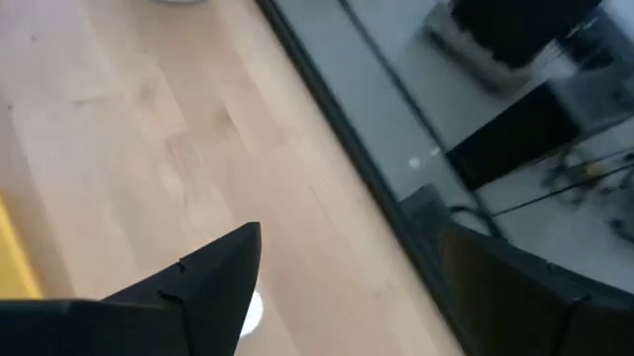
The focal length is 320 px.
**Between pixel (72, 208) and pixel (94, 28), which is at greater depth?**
pixel (94, 28)

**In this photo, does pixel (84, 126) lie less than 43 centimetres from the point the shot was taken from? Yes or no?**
yes

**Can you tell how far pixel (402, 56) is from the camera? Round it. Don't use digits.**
one hundred eighty-eight centimetres

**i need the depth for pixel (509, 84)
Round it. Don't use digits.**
one hundred ninety centimetres

